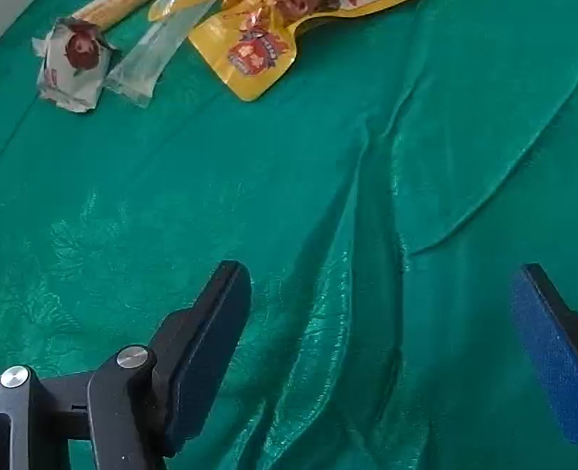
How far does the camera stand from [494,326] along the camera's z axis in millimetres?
123

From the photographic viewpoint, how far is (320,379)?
0.427 feet

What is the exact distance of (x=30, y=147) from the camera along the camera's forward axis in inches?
8.70

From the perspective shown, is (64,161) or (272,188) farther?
(64,161)

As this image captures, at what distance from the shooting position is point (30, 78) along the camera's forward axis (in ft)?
0.854

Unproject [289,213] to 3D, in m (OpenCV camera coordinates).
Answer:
(0.000, -0.008, 0.160)

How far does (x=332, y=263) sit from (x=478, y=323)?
0.169 feet

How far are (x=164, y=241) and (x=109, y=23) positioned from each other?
0.601 ft

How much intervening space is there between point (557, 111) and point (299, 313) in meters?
0.129

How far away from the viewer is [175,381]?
0.079 meters

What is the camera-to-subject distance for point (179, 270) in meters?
0.160

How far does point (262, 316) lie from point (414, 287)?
0.050m

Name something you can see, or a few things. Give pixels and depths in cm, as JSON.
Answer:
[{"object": "yellow packet", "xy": [325, 2], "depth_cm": 19.2}, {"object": "silver packet", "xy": [75, 59], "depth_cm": 20.8}]

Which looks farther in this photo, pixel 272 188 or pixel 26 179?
pixel 26 179

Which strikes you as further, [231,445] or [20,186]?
[20,186]

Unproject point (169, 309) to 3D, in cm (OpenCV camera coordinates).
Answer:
(-4.3, 2.8, 15.4)

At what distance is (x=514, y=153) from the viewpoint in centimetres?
14.7

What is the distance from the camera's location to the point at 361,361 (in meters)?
0.130
